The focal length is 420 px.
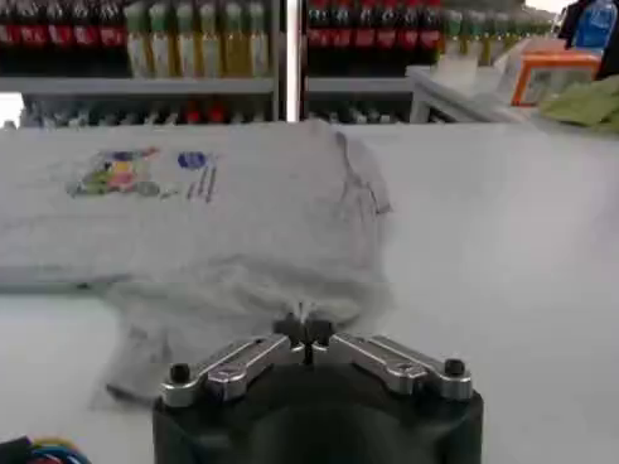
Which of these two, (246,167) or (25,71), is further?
(25,71)

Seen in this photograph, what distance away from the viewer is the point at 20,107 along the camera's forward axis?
152.1 cm

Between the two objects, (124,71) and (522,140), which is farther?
(124,71)

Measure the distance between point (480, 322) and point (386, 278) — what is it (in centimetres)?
7.0

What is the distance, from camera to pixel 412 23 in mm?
1309

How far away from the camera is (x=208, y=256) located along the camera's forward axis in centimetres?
32.1

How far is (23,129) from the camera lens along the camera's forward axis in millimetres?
577

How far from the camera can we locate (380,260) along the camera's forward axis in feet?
1.076

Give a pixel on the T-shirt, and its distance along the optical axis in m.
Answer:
(139, 202), 0.395 m

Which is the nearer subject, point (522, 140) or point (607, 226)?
point (607, 226)

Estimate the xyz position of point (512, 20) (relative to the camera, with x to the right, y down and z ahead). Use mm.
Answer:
(644, -670, 1351)

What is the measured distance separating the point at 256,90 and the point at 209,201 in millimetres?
991

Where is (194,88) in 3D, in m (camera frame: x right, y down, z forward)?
(-0.357, -0.443, 1.285)

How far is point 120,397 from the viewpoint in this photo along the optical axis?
8.15 inches

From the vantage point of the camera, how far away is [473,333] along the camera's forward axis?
0.858 feet

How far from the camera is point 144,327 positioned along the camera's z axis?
9.88 inches

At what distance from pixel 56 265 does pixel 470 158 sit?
1.569 ft

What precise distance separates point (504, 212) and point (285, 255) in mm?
228
